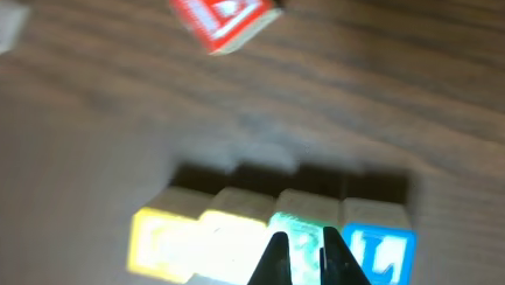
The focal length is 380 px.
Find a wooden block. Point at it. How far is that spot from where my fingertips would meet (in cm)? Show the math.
Where the fingertips would meet: pixel (295, 265), depth ≈ 9.5 cm
Wooden block: pixel (166, 228), depth ≈ 16.8 cm
Forward = object depth - fingertip depth = 16.8 - 9.5 = 7.3 cm
Right of the fingertips ≈ -5.8 cm
Down from the fingertips ≈ 1.1 cm
Distance = sqrt(forward^2 + right^2 + down^2) = sqrt(7.3^2 + (-5.8)^2 + 1.1^2) = 9.4 cm
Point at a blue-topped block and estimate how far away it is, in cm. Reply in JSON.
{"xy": [381, 244], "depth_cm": 15.7}
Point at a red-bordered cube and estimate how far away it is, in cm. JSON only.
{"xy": [225, 8], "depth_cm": 15.0}
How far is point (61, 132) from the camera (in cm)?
19.9
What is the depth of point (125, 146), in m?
0.196
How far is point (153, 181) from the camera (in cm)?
19.8
